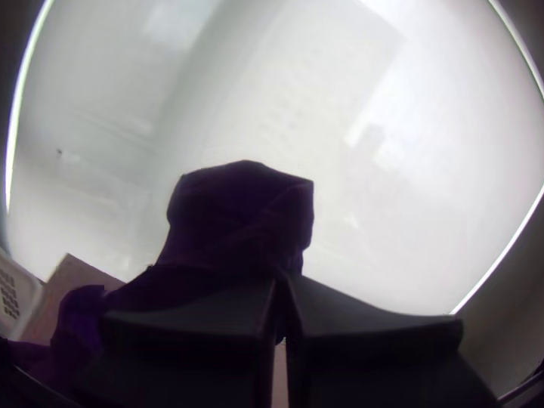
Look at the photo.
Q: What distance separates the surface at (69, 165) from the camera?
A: 52.3 cm.
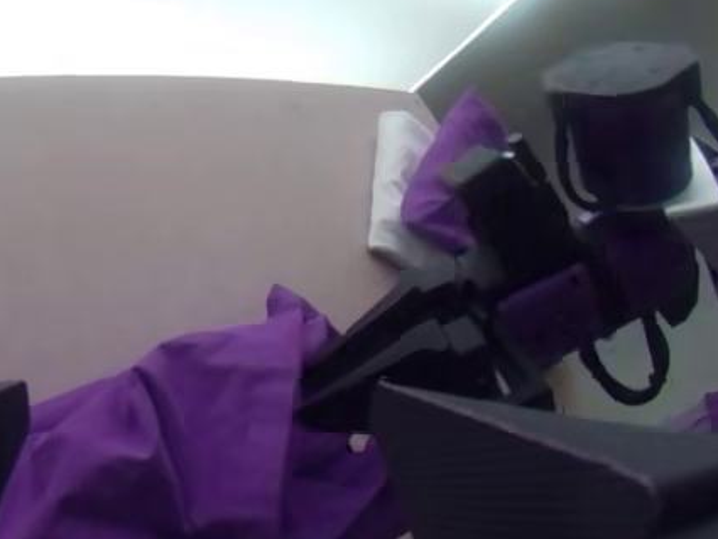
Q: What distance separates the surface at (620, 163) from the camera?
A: 24.3 cm.
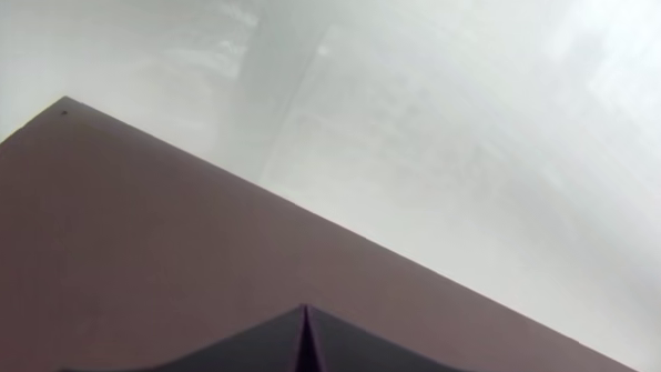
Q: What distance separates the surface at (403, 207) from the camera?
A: 51.4 cm.
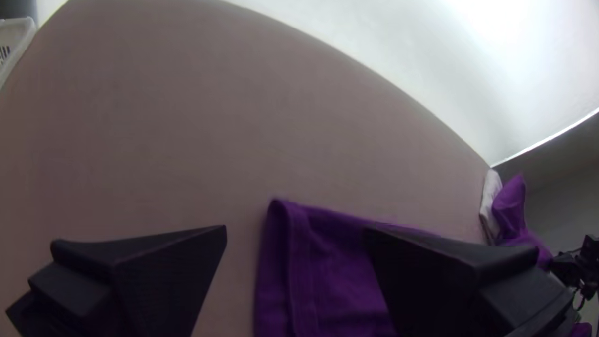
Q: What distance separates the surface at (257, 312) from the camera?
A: 15.7 cm.
